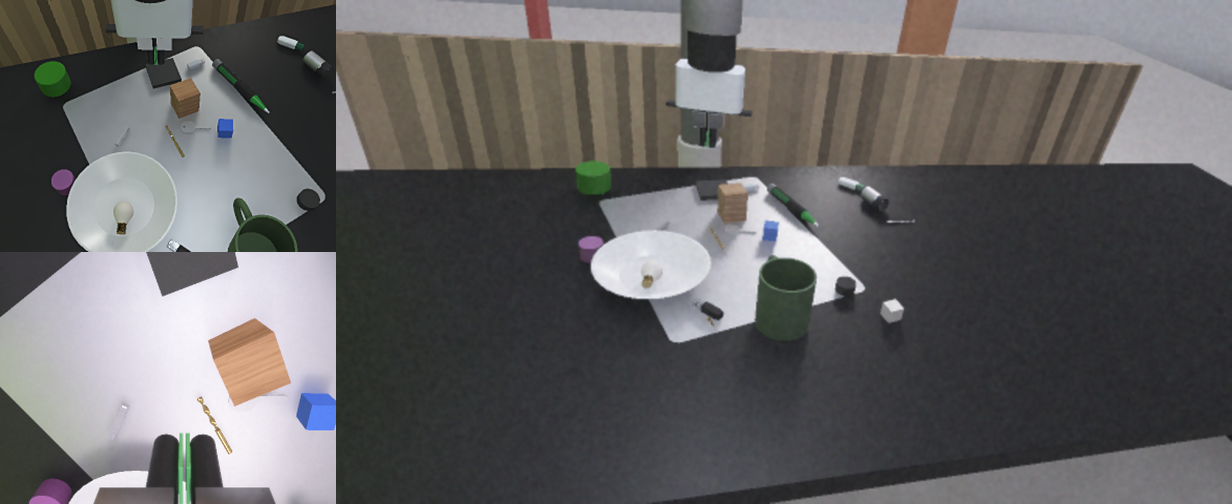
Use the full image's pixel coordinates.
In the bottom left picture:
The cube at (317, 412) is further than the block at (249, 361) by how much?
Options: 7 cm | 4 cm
4 cm
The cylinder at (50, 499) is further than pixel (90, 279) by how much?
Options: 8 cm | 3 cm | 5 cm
5 cm
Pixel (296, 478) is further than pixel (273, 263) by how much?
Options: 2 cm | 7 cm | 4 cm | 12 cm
7 cm
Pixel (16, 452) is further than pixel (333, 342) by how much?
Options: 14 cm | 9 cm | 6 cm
6 cm
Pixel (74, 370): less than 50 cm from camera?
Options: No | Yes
Yes
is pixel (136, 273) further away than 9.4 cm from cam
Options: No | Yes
Yes
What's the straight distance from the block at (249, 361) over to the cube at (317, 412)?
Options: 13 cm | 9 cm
9 cm
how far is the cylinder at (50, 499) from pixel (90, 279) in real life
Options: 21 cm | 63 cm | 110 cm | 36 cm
21 cm
